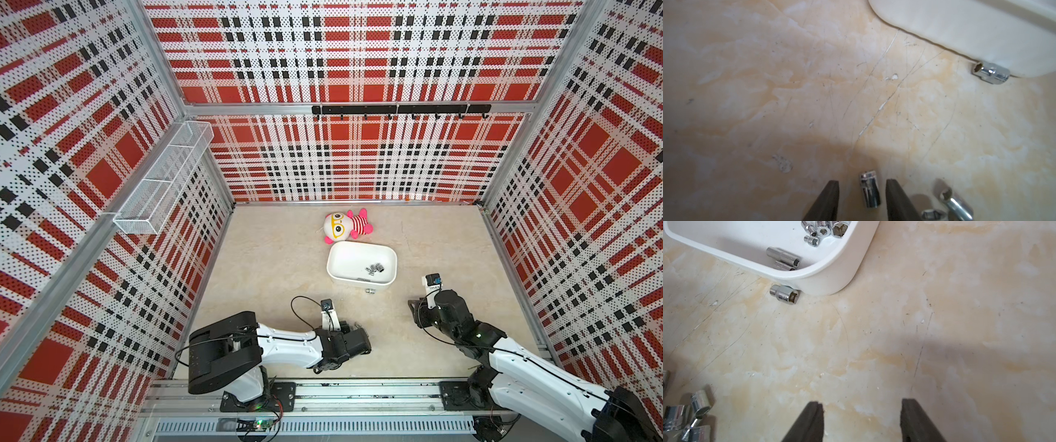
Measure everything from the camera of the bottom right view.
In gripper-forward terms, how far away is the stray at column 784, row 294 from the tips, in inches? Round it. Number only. 5
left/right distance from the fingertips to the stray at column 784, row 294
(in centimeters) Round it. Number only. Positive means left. +8
